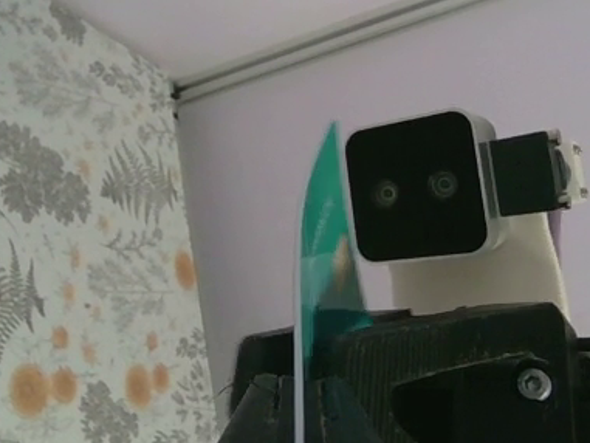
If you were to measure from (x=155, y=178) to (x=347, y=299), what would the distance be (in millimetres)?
693

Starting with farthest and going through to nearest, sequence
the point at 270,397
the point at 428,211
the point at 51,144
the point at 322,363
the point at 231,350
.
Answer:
1. the point at 231,350
2. the point at 51,144
3. the point at 428,211
4. the point at 322,363
5. the point at 270,397

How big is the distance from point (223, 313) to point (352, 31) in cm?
40.0

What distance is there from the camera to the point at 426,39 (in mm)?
837

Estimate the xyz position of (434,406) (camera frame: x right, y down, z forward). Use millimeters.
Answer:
(32, 42, 158)

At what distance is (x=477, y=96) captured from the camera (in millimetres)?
804

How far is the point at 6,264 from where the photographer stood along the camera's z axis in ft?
1.768

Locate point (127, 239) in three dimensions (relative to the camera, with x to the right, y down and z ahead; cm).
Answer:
(-17.5, 1.8, 70.5)

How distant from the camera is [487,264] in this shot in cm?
19.5

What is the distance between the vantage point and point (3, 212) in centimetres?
54.9

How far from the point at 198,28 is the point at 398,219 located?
66.1 cm

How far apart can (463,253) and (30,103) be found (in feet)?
1.718

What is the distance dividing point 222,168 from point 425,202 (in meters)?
0.738

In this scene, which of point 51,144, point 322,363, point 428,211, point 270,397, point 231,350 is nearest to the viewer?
point 270,397

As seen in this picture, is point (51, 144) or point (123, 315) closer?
point (51, 144)

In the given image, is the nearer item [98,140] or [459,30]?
[98,140]

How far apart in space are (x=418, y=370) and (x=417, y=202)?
0.082m

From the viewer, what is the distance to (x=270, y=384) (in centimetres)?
8.7

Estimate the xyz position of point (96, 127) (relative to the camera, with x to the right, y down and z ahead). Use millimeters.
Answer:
(-209, -99, 699)

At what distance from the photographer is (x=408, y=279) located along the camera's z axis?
20.3 cm

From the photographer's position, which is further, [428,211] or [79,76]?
[79,76]

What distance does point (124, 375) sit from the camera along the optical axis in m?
0.649

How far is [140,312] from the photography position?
0.699 m
